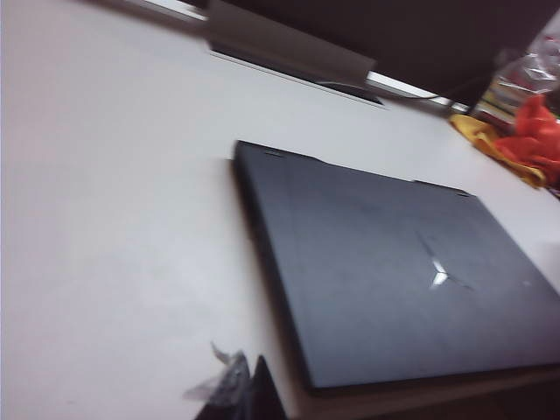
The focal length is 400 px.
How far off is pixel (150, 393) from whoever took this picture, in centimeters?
approximately 21.4 cm

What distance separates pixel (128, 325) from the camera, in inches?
approximately 9.3 in

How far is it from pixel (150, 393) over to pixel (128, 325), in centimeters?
approximately 4.3 cm

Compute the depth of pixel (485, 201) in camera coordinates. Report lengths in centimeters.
approximately 64.1 cm

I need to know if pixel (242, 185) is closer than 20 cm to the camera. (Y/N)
N

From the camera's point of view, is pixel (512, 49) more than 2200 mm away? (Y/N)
N

